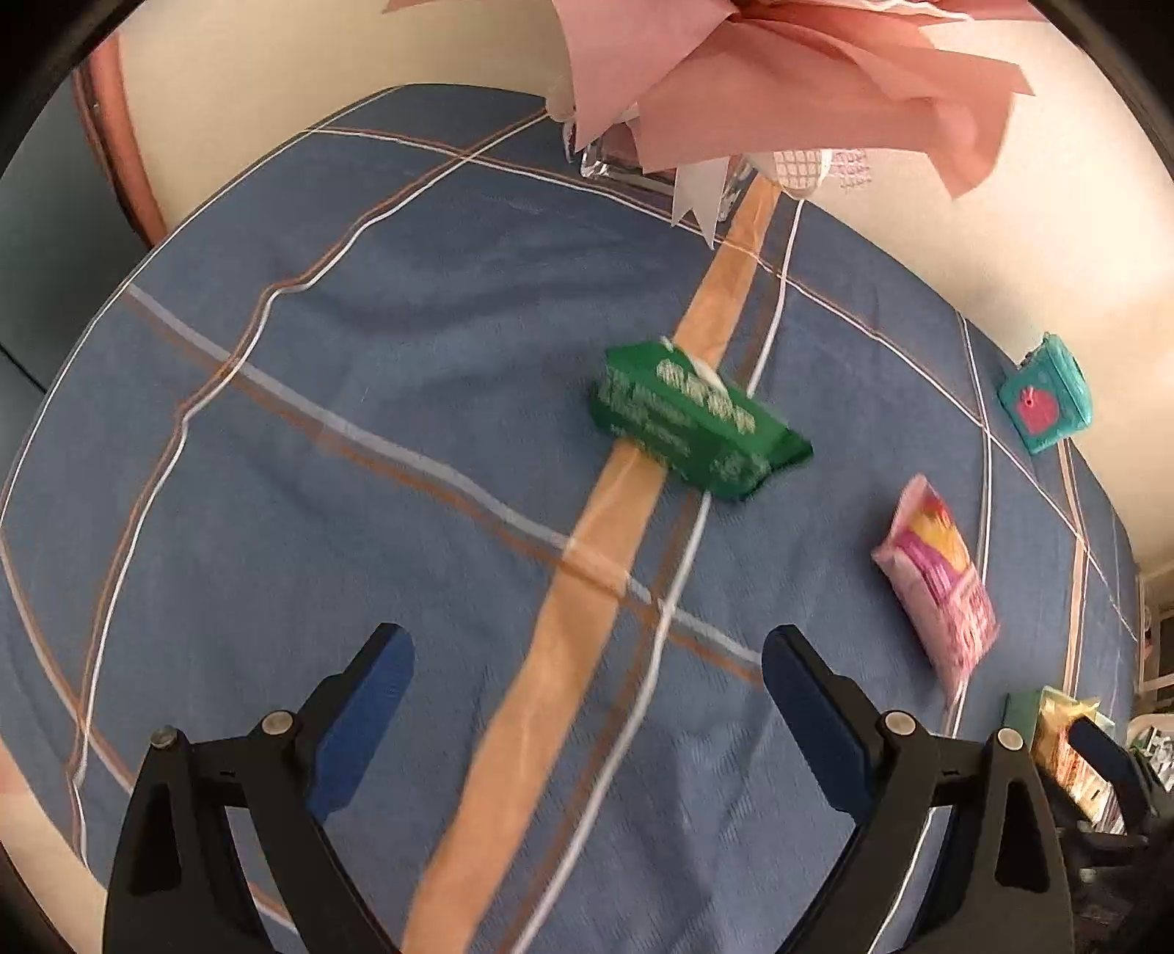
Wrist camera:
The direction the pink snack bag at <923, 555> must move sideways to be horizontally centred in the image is left.
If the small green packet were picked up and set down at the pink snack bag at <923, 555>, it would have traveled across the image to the right.
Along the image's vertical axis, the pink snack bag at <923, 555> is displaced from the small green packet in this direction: down.
